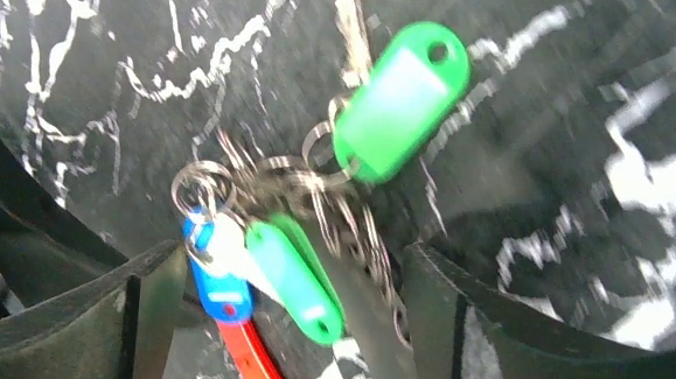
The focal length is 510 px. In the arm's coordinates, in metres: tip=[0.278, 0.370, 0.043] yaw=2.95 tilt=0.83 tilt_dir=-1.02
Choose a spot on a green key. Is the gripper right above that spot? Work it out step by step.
Green key: pixel (294, 280)
Going straight down, the gripper lands at: (335, 229)
Gap right in the image ≈ -0.011 m
Gap up in the image ≈ -0.020 m
Image right, in the arm's axes = (cos(yaw), sin(yaw)) = (cos(2.95), sin(2.95)) = (-0.982, 0.190)
Image up, in the arm's axes = (-sin(yaw), cos(yaw)) = (-0.190, -0.982)
Move = gap right × image right + gap up × image up = -0.011 × (-0.982, 0.190) + (-0.020) × (-0.190, -0.982) = (0.015, 0.018) m
Goal = tip + move = (0.278, 0.370) + (0.015, 0.018) = (0.293, 0.388) m
Length of the move = √(0.015² + 0.018²) = 0.023 m
Lined up (within 0.02 m)? 0.023 ≥ 0.02, so no
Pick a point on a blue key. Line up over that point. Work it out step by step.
Blue key: pixel (213, 272)
Going straight down, the gripper lands at: (335, 229)
Gap right in the image ≈ -0.051 m
Gap up in the image ≈ -0.027 m
Image right, in the arm's axes = (cos(yaw), sin(yaw)) = (cos(2.95), sin(2.95)) = (-0.982, 0.190)
Image up, in the arm's axes = (-sin(yaw), cos(yaw)) = (-0.190, -0.982)
Move = gap right × image right + gap up × image up = -0.051 × (-0.982, 0.190) + (-0.027) × (-0.190, -0.982) = (0.055, 0.017) m
Goal = tip + move = (0.278, 0.370) + (0.055, 0.017) = (0.333, 0.387) m
Length of the move = √(0.055² + 0.017²) = 0.058 m
Lined up before the move (within 0.02 m)? 0.058 ≥ 0.02, so no
